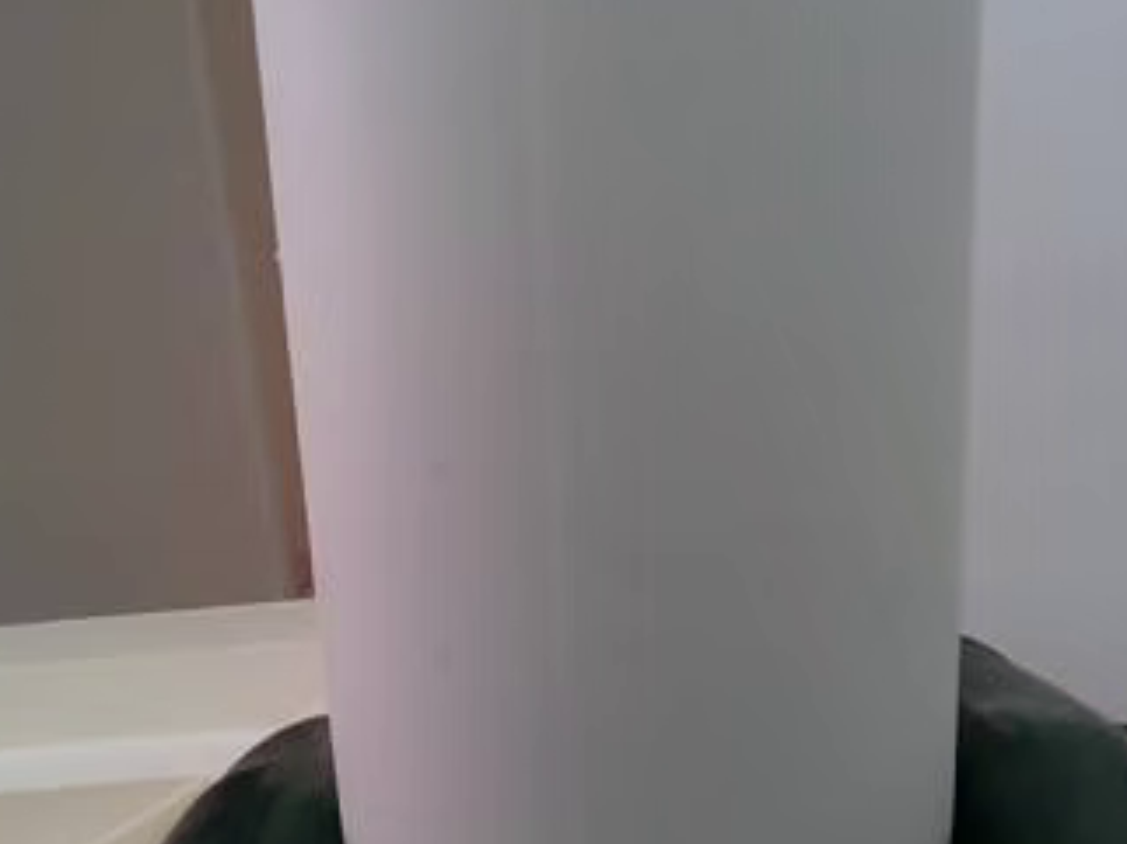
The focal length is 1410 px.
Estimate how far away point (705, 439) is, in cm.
5.8
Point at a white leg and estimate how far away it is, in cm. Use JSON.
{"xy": [621, 61], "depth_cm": 5.6}
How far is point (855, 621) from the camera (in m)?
0.061
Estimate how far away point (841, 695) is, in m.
0.062
